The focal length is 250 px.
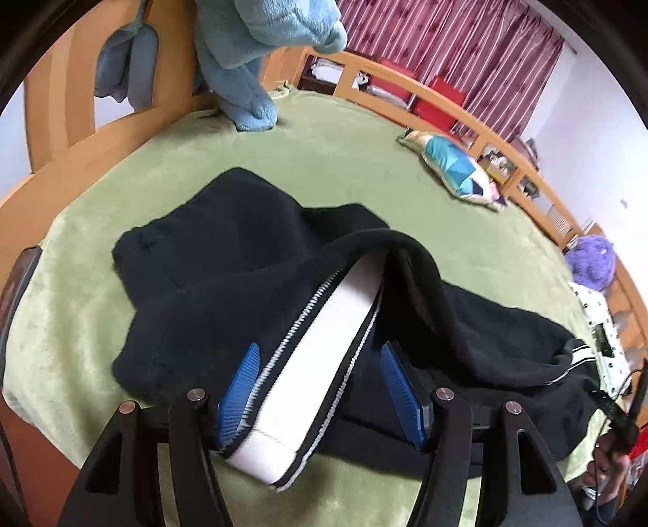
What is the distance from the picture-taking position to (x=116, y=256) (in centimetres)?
15.4

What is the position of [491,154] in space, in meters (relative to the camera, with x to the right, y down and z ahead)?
(1.378, -1.031, 1.468)

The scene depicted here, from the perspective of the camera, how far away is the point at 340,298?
0.468ft

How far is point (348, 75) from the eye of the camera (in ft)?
2.505

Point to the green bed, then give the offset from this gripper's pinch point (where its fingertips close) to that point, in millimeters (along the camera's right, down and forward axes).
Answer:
[324, 161], offset (7, -259, 297)

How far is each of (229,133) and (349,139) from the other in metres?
0.322

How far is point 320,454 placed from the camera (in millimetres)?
139

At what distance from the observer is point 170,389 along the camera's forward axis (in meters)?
0.117

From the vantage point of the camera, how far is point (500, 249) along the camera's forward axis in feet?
1.678

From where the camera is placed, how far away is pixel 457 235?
17.11 inches

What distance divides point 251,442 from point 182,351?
74 mm

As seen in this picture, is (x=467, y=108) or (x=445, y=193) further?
(x=467, y=108)

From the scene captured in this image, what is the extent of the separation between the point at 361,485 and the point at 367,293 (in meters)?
0.137

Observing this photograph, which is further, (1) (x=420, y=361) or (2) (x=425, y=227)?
(2) (x=425, y=227)

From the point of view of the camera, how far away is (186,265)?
178mm

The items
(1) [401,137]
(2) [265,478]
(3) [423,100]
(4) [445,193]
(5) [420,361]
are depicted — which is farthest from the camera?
(3) [423,100]

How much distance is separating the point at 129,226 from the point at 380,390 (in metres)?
0.266

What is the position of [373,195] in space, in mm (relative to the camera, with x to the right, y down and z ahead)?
(90, -148, 401)
